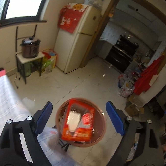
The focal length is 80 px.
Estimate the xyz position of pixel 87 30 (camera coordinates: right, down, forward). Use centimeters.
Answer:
(9.3, -90.0, 112.6)

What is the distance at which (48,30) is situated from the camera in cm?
113.4

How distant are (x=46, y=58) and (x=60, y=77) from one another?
45.4 cm

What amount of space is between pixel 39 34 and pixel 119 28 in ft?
10.066

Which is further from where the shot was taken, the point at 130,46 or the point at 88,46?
the point at 130,46

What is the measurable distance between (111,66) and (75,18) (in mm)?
2409

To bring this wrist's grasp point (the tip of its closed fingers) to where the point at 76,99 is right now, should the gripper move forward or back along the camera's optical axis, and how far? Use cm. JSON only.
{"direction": "forward", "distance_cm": 27.8}

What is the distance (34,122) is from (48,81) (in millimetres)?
1361

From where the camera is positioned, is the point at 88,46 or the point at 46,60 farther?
the point at 88,46

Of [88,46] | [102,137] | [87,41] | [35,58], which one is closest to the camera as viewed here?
[102,137]

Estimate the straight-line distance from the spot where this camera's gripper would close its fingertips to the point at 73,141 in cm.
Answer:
23.9

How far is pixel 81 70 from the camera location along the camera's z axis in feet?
6.338

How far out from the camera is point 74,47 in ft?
3.956

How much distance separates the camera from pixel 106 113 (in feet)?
4.222

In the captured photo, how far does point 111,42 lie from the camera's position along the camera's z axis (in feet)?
9.423

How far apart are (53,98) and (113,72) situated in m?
2.276

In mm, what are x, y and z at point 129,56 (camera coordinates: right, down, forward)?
(1724, -983, 2418)

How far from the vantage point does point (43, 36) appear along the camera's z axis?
1.144 m

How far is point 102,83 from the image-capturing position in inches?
74.36

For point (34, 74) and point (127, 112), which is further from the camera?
point (127, 112)

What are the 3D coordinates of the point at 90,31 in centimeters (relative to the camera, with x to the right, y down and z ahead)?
(14.4, -93.7, 121.5)

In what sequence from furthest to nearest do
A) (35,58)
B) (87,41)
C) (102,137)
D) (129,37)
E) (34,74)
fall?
(129,37) > (87,41) > (34,74) > (35,58) > (102,137)

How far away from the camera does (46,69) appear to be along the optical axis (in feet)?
4.419

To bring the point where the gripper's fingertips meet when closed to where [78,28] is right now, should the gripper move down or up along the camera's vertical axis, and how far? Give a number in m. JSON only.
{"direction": "up", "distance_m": 0.881}

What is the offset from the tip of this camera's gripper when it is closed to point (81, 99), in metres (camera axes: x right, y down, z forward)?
(-0.003, 0.058, 0.290)

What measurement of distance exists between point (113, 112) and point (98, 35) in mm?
1788

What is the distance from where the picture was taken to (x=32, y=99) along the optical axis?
947mm
